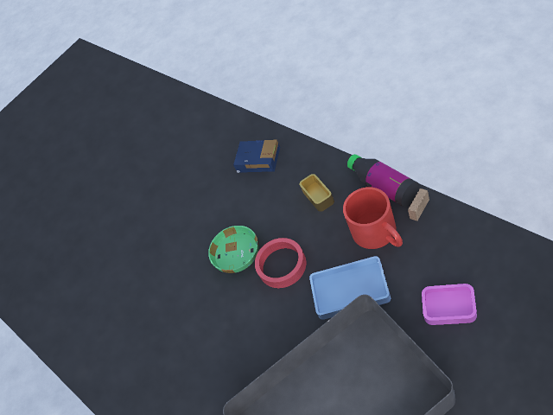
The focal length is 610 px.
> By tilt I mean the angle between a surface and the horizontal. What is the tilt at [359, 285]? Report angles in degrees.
0 degrees.
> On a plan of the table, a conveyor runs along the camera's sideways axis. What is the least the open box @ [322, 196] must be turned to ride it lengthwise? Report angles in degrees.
60 degrees.
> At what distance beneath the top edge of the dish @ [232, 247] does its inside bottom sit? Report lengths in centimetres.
2 centimeters.
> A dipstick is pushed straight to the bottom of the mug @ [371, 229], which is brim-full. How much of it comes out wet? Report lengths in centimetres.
8 centimeters.
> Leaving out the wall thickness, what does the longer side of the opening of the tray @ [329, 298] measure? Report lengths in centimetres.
12 centimeters.
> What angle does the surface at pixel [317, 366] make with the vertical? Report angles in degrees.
90 degrees.
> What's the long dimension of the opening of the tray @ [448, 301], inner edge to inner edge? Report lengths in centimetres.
7 centimeters.
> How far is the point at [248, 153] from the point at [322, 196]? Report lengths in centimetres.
20 centimeters.
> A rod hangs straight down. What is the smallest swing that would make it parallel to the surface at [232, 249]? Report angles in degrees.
90 degrees.
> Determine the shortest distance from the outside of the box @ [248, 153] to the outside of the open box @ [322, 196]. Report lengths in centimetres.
9 centimeters.
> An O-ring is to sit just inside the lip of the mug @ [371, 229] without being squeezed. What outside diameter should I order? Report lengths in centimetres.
7 centimeters.
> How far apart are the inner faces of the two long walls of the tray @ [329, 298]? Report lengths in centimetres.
8 centimeters.
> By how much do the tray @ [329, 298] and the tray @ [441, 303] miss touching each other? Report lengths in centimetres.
5 centimeters.
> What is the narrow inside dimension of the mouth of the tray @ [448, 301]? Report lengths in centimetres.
5 centimeters.
